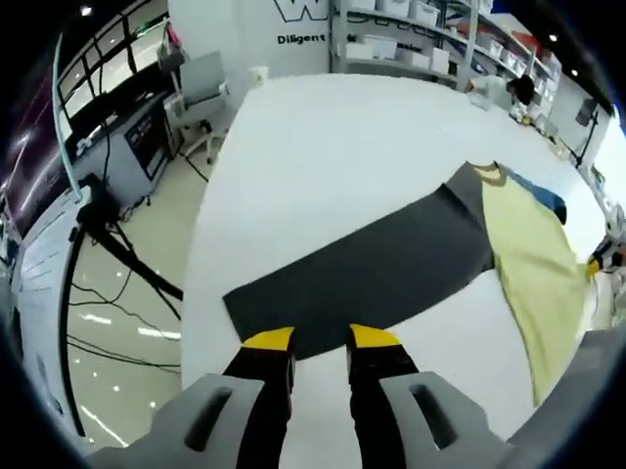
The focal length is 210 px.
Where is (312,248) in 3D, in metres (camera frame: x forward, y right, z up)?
(0.233, -0.005, -0.016)

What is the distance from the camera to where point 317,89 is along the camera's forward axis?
1.870ft

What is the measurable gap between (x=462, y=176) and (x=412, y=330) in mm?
290

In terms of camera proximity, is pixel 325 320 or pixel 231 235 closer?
pixel 325 320

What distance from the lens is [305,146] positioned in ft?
1.154

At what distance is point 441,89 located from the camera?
73.3cm

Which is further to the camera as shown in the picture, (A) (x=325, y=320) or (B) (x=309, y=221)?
(B) (x=309, y=221)

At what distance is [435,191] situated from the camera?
10.99 inches

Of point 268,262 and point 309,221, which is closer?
point 268,262

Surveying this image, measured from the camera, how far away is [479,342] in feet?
0.514

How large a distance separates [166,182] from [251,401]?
2203 millimetres

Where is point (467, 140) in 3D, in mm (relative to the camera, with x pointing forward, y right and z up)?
(398, 394, 248)

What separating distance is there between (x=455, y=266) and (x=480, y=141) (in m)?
0.469

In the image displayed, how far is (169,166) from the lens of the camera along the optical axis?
1751 mm

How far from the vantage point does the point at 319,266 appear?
0.216 m

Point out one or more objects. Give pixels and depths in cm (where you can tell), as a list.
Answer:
- chair (201, 83): 136.1 cm
- black stand (127, 254)
- garment (533, 264)
- dark grey template (362, 269): 21.2 cm

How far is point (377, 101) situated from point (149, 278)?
2.588 feet

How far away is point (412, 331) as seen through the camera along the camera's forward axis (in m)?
0.176
